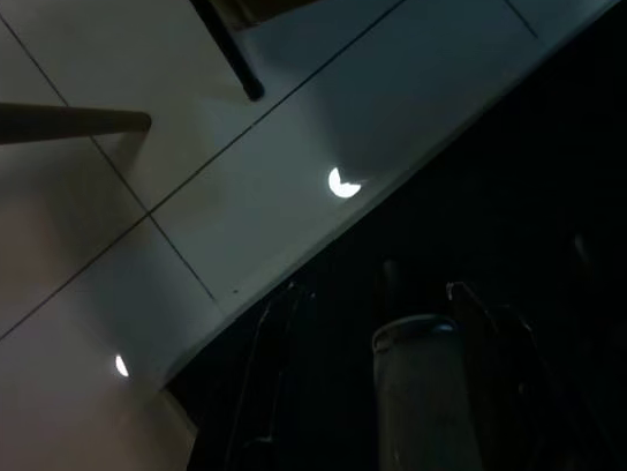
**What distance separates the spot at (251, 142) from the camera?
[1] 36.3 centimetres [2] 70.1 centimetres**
[2] 70.1 centimetres

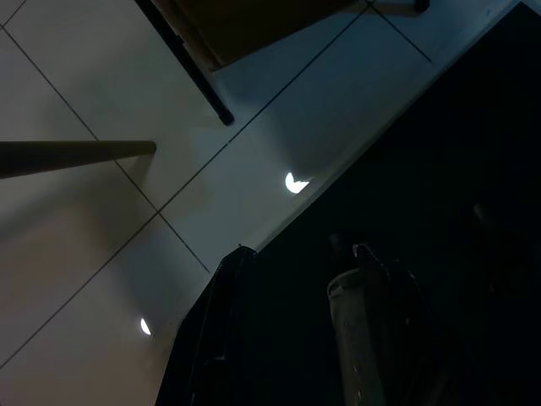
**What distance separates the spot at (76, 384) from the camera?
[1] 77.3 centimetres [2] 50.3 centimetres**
[1] 77.3 centimetres

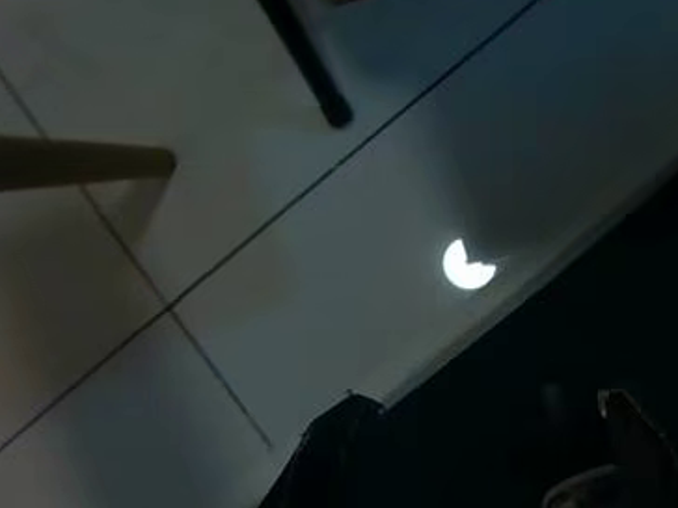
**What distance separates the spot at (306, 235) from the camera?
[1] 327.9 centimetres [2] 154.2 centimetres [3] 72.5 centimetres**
[3] 72.5 centimetres

